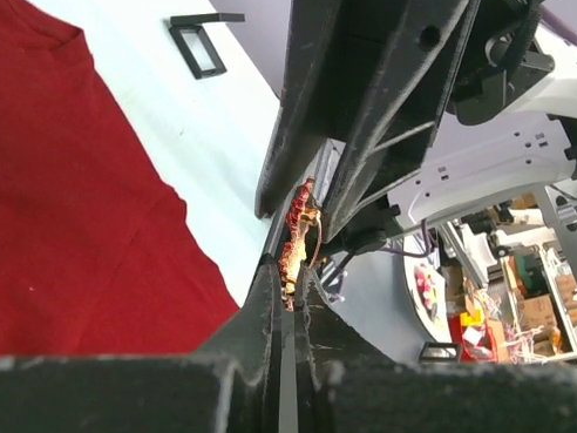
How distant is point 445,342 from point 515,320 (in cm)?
383.4

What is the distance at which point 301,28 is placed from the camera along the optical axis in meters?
0.174

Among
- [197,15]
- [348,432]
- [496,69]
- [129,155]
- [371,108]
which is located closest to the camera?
[348,432]

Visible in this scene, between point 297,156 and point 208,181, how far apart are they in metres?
0.363

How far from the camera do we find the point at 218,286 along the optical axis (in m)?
0.463

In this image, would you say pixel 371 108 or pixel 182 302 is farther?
pixel 182 302

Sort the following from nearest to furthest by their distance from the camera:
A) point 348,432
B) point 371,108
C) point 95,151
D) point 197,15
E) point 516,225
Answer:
point 348,432 < point 371,108 < point 95,151 < point 197,15 < point 516,225

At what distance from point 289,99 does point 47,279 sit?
0.238 metres

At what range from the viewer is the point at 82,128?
1.286ft

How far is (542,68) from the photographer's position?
31.4cm

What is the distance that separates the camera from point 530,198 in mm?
1478

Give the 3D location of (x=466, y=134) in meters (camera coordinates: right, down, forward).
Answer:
(0.295, -0.136, 0.757)

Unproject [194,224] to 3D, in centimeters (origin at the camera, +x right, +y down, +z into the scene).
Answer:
(-9.8, 0.9, 47.5)

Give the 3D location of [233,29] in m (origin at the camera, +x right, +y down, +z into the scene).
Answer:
(-0.090, -0.306, 0.755)

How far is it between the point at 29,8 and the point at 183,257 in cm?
25.1

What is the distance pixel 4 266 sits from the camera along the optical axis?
297mm

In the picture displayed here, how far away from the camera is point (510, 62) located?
291 millimetres

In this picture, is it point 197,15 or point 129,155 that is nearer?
point 129,155

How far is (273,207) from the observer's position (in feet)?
0.567

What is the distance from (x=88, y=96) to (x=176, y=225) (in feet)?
0.458

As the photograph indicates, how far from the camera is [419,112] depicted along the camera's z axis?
201 mm

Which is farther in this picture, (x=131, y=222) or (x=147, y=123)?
(x=147, y=123)

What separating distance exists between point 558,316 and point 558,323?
64 mm
